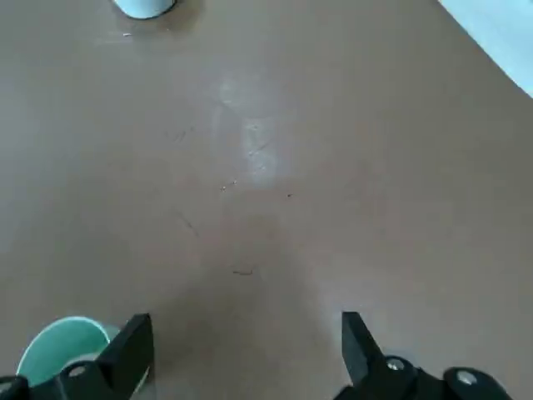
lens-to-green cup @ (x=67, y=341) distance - 27.4 centimeters
